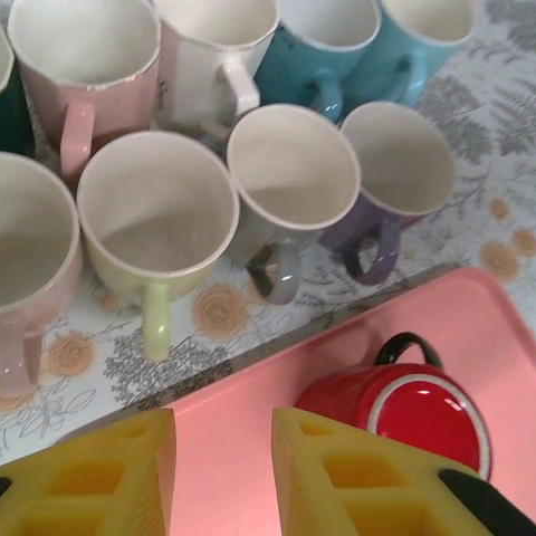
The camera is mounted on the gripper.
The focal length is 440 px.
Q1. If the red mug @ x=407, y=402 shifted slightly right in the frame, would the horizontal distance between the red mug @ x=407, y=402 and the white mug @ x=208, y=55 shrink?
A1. no

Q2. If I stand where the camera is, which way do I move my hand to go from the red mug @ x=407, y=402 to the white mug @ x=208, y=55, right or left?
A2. left

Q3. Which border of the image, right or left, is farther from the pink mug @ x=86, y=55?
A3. right

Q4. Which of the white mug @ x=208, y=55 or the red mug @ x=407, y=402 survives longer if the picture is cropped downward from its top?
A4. the red mug

